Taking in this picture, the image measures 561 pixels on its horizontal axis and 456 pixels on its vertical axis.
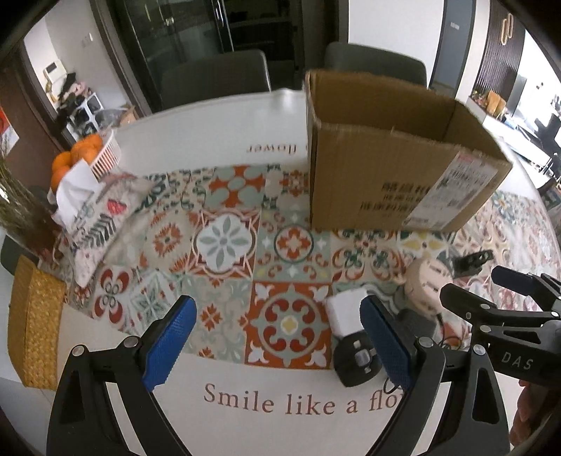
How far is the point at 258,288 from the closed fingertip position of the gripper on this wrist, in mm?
124

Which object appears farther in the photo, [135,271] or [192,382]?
[135,271]

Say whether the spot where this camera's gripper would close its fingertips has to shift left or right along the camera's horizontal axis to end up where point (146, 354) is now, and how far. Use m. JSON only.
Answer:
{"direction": "left", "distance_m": 0.050}

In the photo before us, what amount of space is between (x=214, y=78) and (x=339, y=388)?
2.480 feet

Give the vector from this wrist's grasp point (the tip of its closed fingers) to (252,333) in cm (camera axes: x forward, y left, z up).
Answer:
(9.5, 2.8, -7.2)

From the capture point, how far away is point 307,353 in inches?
8.26

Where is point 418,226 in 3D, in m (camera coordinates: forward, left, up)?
(0.244, -0.186, 0.016)

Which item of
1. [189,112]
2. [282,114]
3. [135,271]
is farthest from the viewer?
[189,112]

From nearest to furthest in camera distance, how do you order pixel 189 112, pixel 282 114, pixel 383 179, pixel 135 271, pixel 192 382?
pixel 383 179 → pixel 192 382 → pixel 135 271 → pixel 282 114 → pixel 189 112

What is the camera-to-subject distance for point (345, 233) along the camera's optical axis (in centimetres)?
27.2

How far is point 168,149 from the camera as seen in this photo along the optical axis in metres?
0.41

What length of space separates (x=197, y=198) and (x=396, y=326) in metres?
0.32

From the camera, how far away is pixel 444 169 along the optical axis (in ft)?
0.50

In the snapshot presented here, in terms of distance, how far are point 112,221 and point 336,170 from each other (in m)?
0.35

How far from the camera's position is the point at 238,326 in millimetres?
231

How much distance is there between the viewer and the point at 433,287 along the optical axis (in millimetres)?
189

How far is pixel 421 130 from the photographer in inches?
9.91

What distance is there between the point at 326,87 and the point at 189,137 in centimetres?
32.3

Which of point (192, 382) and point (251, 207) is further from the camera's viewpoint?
point (251, 207)

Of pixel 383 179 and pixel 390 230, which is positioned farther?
pixel 390 230

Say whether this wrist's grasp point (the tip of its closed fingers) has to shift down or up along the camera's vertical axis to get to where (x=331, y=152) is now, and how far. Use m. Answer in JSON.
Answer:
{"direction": "up", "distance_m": 0.105}

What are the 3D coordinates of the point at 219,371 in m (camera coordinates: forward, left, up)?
(0.206, 0.067, -0.151)

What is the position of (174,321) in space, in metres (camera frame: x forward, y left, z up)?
(0.087, 0.048, -0.039)

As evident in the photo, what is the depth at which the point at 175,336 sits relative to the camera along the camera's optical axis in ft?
0.28

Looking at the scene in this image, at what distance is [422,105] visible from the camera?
0.21 m

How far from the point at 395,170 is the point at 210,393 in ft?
1.00

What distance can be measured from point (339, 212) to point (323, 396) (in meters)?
0.21
